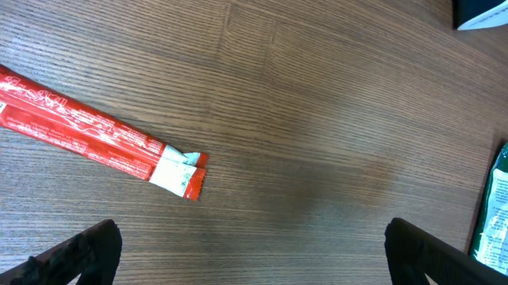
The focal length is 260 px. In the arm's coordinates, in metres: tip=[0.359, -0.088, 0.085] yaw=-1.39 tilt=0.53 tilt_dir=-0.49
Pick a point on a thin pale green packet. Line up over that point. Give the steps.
Thin pale green packet: pixel (489, 244)
Going straight down, the gripper lands at: (207, 182)
Offset right in the picture: about 0.336 m
Offset up in the picture: about -0.095 m
Picture right, in the arm's axes = (cos(yaw), sin(yaw)) = (cos(-1.39), sin(-1.39)) = (0.180, -0.984)
Picture up, in the arm's axes = (-sin(yaw), cos(yaw)) = (0.984, 0.180)
Move = offset right * picture right + offset up * picture up = 0.336 * (0.180, -0.984) + (-0.095) * (0.984, 0.180) = (-0.033, -0.348) m
Goal = tip + move = (0.359, -0.088) + (-0.033, -0.348) = (0.326, -0.436) m
Distance to move = sqrt((-0.033)^2 + (-0.348)^2) = 0.350 m
Lined up before the move (within 0.02 m)? 0.350 >= 0.02, so no
